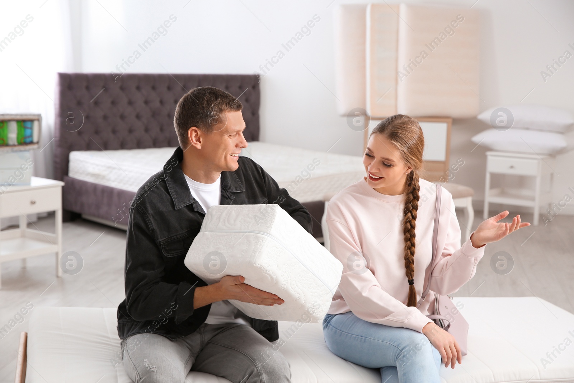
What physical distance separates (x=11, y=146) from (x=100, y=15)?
2476 millimetres

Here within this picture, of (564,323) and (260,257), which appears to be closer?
(260,257)

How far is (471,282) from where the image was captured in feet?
9.77

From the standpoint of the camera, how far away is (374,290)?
1430 mm

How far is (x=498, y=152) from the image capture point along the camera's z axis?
14.4 feet

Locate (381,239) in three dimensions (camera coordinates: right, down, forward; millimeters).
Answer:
(255, 131, 1522)

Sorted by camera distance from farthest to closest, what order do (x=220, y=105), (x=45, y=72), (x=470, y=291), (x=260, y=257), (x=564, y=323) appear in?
(x=45, y=72) > (x=470, y=291) > (x=564, y=323) > (x=220, y=105) > (x=260, y=257)

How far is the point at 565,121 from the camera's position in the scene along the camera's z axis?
418cm

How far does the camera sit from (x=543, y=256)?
344 cm

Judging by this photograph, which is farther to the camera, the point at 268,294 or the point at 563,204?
the point at 563,204

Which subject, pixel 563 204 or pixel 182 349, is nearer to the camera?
pixel 182 349

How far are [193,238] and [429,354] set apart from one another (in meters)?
0.64

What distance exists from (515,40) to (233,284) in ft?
13.5

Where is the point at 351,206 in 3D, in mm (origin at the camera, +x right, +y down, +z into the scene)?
(174, 41, 1522)

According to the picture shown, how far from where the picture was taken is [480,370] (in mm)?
1471

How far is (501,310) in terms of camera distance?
1891 millimetres

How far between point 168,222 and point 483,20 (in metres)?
4.01

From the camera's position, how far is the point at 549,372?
151 centimetres

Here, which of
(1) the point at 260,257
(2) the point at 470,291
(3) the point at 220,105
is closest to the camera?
(1) the point at 260,257

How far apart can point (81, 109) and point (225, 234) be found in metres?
3.19

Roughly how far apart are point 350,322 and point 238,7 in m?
3.92

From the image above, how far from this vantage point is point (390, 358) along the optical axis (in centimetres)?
137

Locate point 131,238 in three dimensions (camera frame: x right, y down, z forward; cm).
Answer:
(-37, 11, 135)
